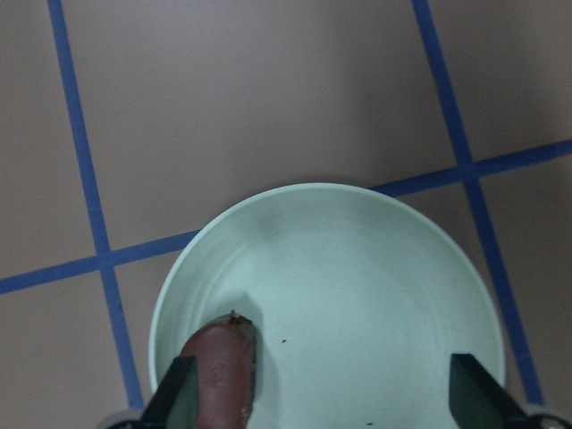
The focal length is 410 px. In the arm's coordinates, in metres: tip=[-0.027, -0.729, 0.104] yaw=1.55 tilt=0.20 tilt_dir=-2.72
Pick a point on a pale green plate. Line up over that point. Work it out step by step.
Pale green plate: at (360, 295)
Going straight down, the gripper lands at: (322, 319)
Gap right in the picture: about 0.024 m
Gap up in the picture: about 0.014 m
Picture right, in the arm's axes = (cos(yaw), sin(yaw)) = (cos(1.55), sin(1.55)) = (0.021, 1.000)
Picture up, in the arm's axes = (-sin(yaw), cos(yaw)) = (-1.000, 0.021)
Move = gap right * picture right + gap up * picture up = 0.024 * (0.021, 1.000) + 0.014 * (-1.000, 0.021) = (-0.013, 0.024) m
Target = tip + move = (-0.027, -0.729) + (-0.013, 0.024) = (-0.040, -0.705) m
Distance to move = sqrt((-0.013)^2 + 0.024^2) = 0.027 m
Lined up to begin with (within 0.02 m)? 0.027 >= 0.02, so no
